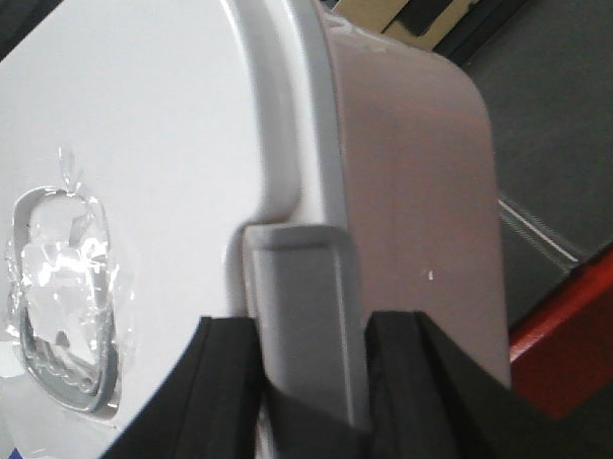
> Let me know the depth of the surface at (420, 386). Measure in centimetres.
8.4 centimetres
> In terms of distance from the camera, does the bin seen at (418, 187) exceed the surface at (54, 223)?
No
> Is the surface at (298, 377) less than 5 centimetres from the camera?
No
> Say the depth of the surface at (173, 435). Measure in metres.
0.071 metres
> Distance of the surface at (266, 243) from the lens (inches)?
4.0 inches
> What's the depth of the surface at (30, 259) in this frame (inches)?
7.9 inches
